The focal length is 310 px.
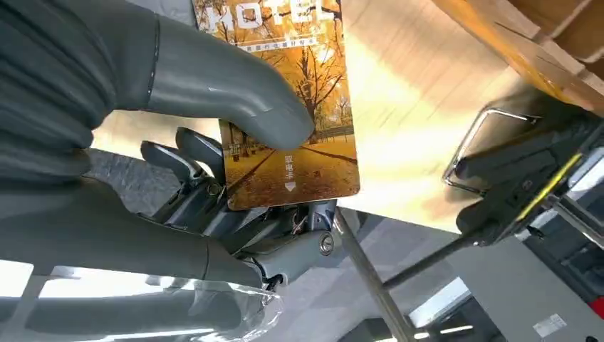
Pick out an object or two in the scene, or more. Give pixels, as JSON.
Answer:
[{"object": "card", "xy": [313, 167]}]

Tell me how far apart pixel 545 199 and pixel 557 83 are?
0.160m

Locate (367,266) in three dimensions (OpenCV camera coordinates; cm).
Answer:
(31.5, 45.3, 148.9)

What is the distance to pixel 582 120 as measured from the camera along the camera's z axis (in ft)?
0.703

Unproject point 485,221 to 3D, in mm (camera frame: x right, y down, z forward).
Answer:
(174, 46, 291)

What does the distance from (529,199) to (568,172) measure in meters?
0.038

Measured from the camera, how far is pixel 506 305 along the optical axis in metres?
0.842

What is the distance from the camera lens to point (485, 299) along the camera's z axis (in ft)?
2.885

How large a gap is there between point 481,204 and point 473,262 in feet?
2.564

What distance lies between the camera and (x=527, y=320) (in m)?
0.796

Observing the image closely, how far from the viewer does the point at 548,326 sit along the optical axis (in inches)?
30.12

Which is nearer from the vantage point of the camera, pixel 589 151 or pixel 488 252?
pixel 589 151

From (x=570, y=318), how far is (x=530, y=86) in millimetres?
789

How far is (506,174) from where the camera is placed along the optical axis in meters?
0.264

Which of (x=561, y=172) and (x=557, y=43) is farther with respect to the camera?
(x=561, y=172)

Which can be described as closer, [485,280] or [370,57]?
[370,57]

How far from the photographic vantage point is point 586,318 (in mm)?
729

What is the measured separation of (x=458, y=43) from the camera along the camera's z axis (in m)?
0.203
